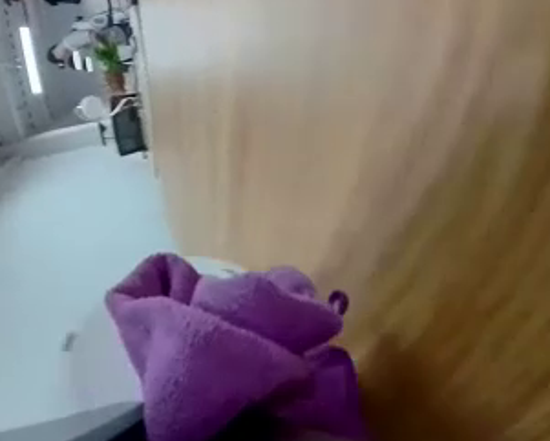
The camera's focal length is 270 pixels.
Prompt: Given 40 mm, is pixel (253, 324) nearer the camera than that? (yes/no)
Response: No.

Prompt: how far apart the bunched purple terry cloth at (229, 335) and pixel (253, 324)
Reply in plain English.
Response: Around 16 mm, point to point.

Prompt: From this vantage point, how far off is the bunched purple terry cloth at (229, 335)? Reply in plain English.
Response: About 78 mm from the camera.

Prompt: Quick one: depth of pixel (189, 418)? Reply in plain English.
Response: Maybe 67 mm.

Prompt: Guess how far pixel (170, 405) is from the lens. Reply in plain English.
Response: 66 mm.

